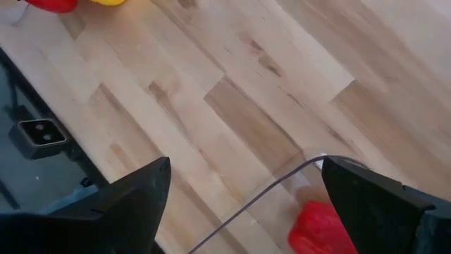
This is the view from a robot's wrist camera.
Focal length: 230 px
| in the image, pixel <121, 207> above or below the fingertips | below |
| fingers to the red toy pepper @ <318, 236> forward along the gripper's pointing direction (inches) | 2.4 |
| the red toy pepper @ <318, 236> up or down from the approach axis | down |
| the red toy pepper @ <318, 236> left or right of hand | right |
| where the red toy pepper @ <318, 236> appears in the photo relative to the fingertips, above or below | below |
